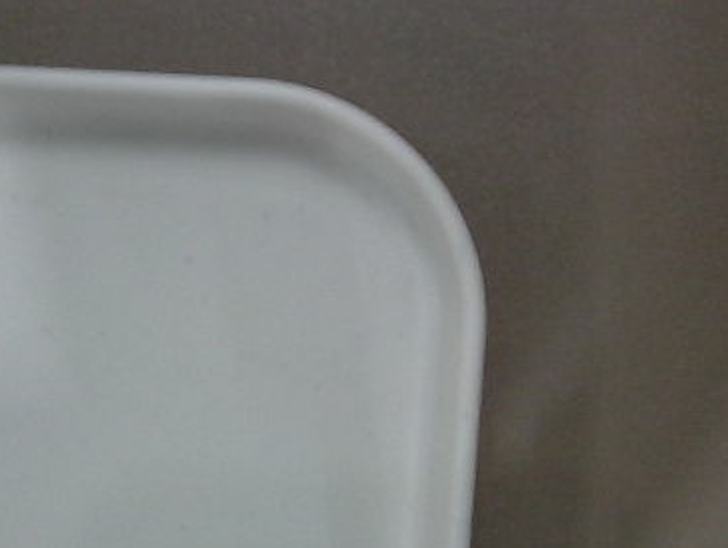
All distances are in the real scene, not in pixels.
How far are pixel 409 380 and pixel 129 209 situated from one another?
52mm

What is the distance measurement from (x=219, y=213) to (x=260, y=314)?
17 millimetres

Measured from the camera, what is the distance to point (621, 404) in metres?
0.15

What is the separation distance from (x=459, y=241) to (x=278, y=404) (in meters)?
0.04

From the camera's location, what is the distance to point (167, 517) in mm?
149

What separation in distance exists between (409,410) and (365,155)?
0.136 feet

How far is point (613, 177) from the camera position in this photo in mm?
146

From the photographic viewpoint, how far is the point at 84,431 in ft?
0.48

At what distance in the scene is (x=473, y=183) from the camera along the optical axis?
14.5 centimetres

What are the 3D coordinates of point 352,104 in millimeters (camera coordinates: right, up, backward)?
(-2, 26, -143)

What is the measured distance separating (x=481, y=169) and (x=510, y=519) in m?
0.06

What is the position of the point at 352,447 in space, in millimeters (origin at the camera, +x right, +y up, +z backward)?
(-2, -28, -149)

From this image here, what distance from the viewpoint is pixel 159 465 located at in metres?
0.15

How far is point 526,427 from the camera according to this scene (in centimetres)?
15.0

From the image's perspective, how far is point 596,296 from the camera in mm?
148

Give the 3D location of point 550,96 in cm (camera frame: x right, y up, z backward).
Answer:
(2.9, 2.8, -14.4)

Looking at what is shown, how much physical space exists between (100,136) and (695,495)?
113 mm

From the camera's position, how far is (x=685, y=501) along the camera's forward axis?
0.503 ft
